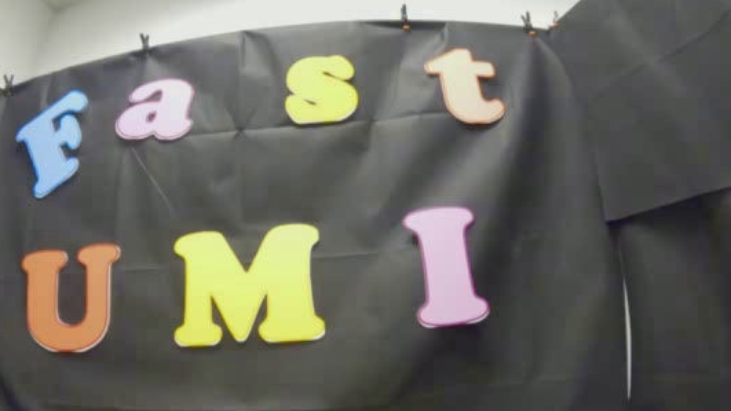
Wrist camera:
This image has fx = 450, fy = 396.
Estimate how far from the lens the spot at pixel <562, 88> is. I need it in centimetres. 119 centimetres
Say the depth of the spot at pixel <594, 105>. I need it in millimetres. 1092 millimetres
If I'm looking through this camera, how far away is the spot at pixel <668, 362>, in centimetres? 76 centimetres
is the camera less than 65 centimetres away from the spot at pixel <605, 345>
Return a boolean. false
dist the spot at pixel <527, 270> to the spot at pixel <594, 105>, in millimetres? 569 millimetres
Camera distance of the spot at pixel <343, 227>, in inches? 42 inches
